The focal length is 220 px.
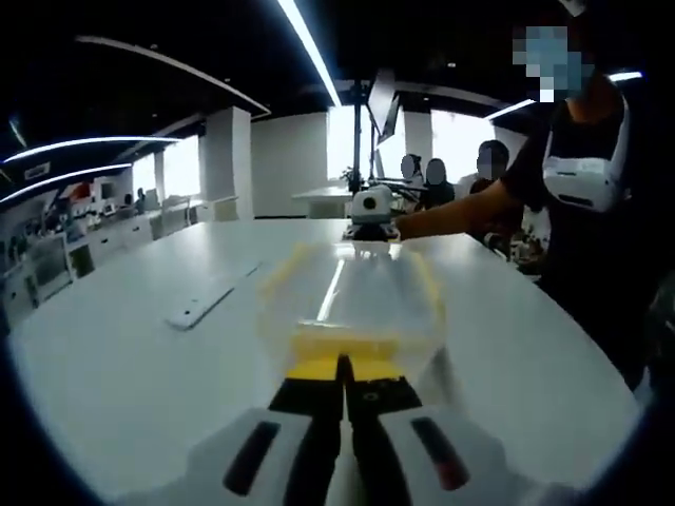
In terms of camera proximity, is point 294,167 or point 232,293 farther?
point 294,167

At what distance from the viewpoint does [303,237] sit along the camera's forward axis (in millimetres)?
646

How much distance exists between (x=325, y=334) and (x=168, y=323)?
269 mm

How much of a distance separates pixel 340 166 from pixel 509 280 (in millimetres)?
4935

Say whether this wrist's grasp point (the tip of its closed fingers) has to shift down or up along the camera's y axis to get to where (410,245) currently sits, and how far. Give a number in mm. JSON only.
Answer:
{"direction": "up", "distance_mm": 69}

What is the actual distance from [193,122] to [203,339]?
6.05 m

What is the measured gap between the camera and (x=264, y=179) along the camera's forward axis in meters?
5.05

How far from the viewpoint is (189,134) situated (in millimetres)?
4288

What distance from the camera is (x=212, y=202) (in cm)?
279.5

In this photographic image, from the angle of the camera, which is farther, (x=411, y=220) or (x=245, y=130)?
(x=245, y=130)

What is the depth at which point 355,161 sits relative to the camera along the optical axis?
103.5cm

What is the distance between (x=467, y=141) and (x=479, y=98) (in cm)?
131.8

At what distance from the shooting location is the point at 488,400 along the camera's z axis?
0.13 meters

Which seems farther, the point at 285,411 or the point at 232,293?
the point at 232,293

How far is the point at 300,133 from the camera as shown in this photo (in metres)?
4.67

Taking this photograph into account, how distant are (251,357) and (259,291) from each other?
149 mm

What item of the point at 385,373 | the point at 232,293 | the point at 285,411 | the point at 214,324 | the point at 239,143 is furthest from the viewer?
the point at 239,143

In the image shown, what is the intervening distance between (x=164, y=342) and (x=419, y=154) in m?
5.39

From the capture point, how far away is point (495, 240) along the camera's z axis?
1131 millimetres

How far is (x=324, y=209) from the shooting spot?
256.6cm

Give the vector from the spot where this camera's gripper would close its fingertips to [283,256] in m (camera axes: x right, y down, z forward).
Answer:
(-0.130, -0.040, 0.371)

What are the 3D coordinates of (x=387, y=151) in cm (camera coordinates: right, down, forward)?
(106.8, -232.1, 466.7)

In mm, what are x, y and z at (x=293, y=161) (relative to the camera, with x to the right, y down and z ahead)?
(-1123, -2139, 4878)

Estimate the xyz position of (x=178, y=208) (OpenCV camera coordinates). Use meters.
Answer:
(-1.899, -0.514, 2.054)

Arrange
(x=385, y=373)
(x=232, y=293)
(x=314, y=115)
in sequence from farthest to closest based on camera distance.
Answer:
(x=314, y=115), (x=232, y=293), (x=385, y=373)

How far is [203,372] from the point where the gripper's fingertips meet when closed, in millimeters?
161

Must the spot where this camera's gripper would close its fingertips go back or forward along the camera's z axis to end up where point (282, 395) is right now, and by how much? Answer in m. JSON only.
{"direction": "back", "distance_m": 0.051}
